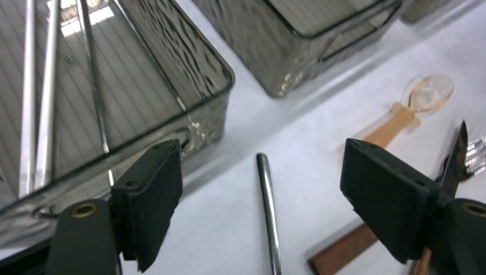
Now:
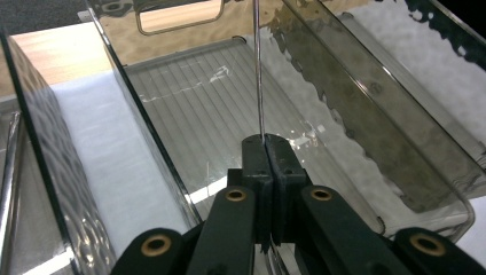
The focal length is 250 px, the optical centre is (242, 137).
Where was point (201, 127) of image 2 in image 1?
out of view
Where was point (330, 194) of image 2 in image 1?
on the gripper
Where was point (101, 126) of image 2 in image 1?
out of view
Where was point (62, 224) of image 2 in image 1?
on the gripper
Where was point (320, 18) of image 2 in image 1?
out of view
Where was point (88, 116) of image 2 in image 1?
out of view
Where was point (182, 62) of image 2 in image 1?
out of view
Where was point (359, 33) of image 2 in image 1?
out of view
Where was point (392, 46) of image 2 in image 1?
out of view
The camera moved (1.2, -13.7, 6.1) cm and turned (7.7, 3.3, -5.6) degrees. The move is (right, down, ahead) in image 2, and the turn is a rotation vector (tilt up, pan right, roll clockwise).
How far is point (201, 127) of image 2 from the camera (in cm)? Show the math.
Same point in image 1: out of view, so can't triangulate
Depth ≈ 22.9 cm
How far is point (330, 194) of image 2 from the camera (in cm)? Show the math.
Same point in image 1: it moves with the camera, so can't triangulate
Depth ≈ 7.2 cm
